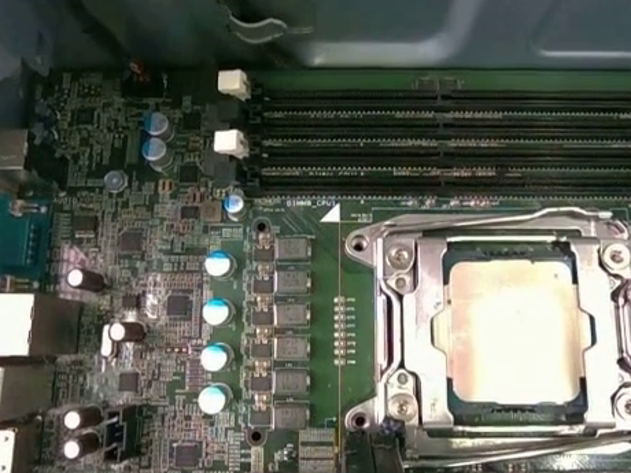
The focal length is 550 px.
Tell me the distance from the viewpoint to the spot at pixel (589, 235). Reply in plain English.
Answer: Estimated at 17.3 centimetres.
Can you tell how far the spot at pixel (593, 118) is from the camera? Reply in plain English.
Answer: About 18.3 centimetres from the camera.
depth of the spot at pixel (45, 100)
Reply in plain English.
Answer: About 19.3 centimetres.
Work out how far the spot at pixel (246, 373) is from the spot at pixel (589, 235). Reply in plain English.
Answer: That's roughly 11.9 centimetres.
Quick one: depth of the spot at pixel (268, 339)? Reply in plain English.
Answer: Its depth is about 17.4 centimetres.
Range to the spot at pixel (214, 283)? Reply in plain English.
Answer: About 17.9 centimetres.
